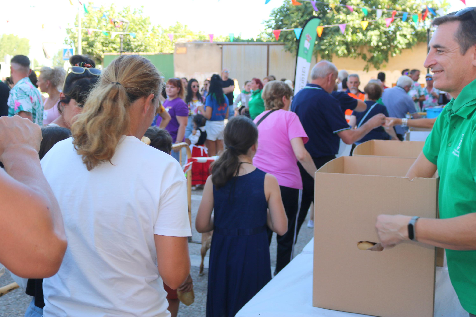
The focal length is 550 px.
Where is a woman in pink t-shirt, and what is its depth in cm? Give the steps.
Location: (282, 159)
Endpoints: (275, 80), (290, 260)
Size in pixels = √((290 - 275)² + (260 - 80)²) = 181 px
Real size ≈ 133.6 cm
Distance from the camera = focal length · real size / size in pixels = 550 · 133.6 / 181 = 406.0 cm
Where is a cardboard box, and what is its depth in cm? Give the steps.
Location: (389, 148)
Endpoints: (355, 148), (422, 148)
Size in pixels = 422 - 355 = 67 px
Real size ≈ 39.0 cm
Distance from the camera = focal length · real size / size in pixels = 550 · 39.0 / 67 = 320.1 cm
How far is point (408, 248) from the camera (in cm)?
214.9
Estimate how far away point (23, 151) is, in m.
1.636
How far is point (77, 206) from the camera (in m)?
2.153
